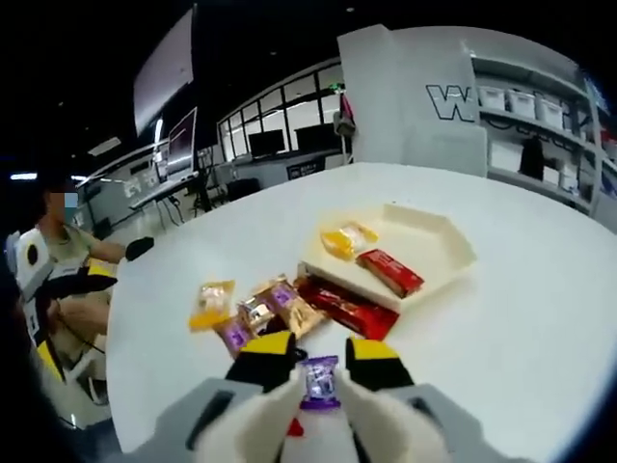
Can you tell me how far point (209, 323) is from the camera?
0.580 ft

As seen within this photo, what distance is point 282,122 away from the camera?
383.1 cm

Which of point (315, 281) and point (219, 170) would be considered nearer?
point (315, 281)

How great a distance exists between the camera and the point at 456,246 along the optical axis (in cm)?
21.4

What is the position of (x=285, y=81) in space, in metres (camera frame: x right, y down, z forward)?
(-0.684, -3.342, 3.117)

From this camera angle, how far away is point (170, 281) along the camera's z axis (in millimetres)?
263

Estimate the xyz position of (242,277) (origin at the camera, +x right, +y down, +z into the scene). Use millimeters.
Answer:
(-103, 44, 256)

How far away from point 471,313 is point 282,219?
373 mm

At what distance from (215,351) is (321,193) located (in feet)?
1.60

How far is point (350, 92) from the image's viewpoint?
2083mm

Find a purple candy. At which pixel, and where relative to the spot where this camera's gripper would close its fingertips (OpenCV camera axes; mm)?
[320, 379], offset (-10, 36, -13)

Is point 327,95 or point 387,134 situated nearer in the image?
point 387,134

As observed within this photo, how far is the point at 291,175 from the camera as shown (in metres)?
2.14

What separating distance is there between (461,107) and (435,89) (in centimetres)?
37.7

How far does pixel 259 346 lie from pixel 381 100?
272.4 cm

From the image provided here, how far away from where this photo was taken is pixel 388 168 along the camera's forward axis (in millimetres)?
851

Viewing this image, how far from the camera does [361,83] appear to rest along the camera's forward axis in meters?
1.95

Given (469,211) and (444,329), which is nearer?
(444,329)
